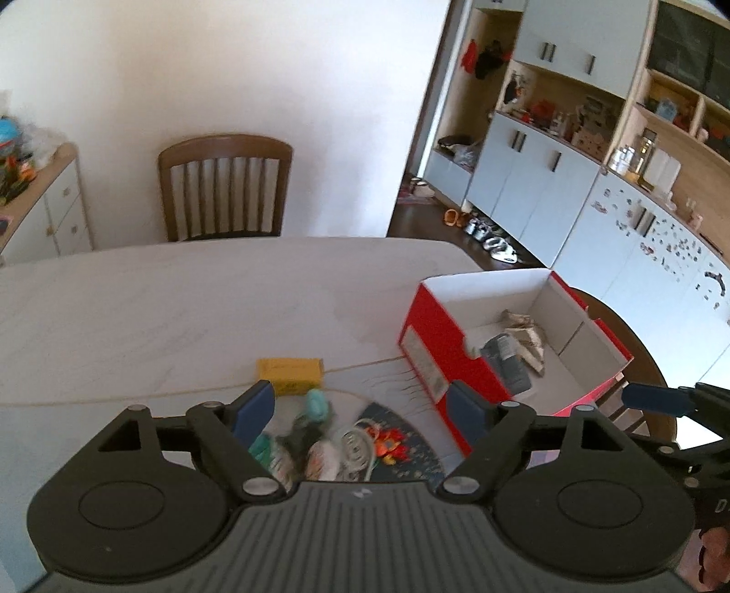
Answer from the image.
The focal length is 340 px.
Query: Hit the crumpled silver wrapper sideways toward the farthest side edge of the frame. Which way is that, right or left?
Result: left
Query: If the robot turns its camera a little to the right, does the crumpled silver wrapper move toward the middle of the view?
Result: yes
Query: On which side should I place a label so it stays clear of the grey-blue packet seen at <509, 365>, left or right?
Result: left
